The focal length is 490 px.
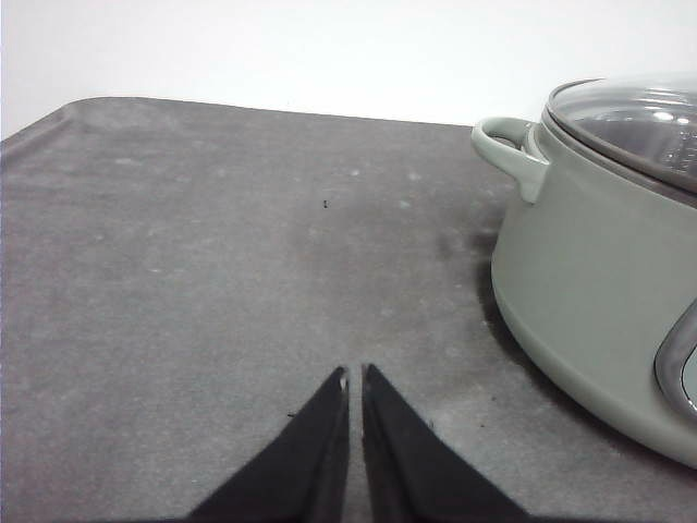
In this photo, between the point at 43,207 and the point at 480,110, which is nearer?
the point at 43,207

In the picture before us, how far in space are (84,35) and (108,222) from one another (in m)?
0.387

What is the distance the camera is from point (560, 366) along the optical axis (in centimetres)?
26.0

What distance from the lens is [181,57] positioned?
66.7 cm

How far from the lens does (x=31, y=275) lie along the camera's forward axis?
340mm

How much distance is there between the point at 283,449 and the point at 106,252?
0.339 m

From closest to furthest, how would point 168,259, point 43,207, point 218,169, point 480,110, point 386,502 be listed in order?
1. point 386,502
2. point 168,259
3. point 43,207
4. point 218,169
5. point 480,110

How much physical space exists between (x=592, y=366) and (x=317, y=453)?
0.200 metres

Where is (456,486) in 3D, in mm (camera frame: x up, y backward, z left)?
(-34, -74, -14)

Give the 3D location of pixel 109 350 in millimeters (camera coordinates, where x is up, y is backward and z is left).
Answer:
(-52, -288, 146)

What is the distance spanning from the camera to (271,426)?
9.96 inches

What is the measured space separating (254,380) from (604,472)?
7.37 inches

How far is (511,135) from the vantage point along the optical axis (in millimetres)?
319

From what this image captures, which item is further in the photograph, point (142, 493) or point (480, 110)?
point (480, 110)

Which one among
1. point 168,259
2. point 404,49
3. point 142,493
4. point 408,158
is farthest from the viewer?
point 404,49

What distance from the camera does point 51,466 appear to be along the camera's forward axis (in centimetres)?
22.5

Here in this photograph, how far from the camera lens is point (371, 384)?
11.6cm

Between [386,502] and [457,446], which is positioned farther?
[457,446]

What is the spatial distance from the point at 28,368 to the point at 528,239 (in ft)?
0.931

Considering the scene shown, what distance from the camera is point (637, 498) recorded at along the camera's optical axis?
23.5 cm

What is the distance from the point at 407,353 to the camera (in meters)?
0.307

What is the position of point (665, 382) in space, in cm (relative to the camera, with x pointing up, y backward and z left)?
(-5.2, -21.2, -12.9)

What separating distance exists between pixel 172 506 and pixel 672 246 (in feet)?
0.772
